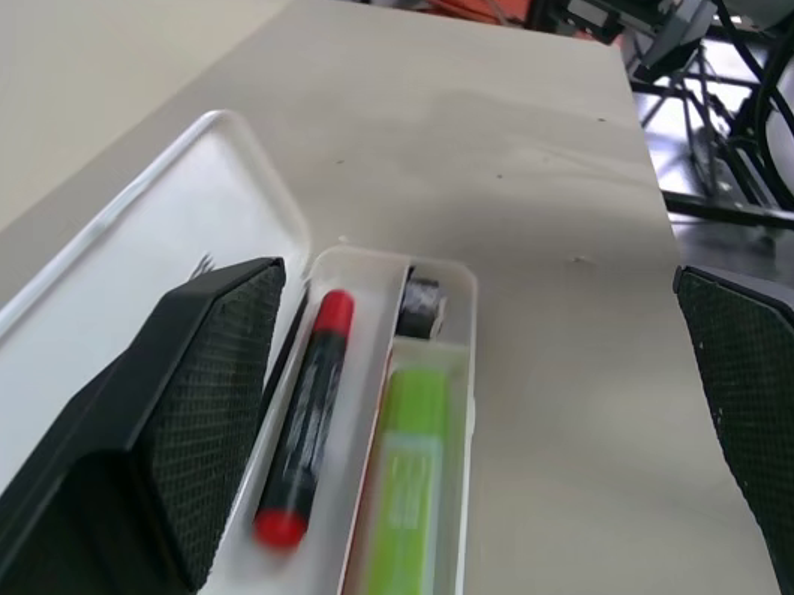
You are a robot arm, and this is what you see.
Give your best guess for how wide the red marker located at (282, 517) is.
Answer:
My estimate is 0.6in.
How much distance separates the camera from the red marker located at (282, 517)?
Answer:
Maybe 7.7in.
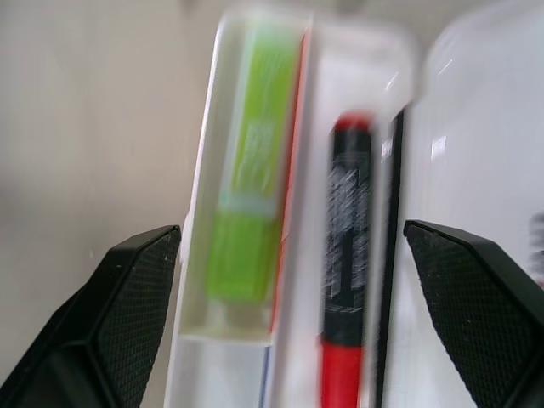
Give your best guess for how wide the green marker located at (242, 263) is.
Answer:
My estimate is 1.0in.
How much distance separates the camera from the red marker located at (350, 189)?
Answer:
Maybe 5.5in.
